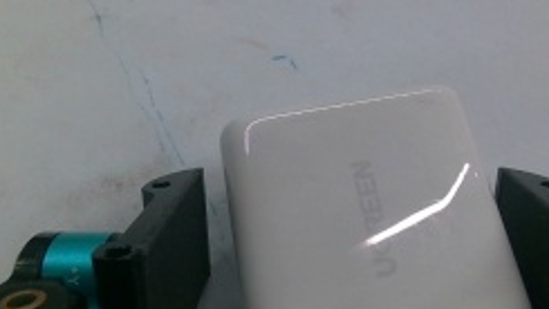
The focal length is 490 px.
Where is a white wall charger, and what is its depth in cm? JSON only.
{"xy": [384, 292], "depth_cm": 7.9}
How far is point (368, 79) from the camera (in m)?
0.123
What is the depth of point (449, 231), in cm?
8.0
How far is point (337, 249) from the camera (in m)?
0.082
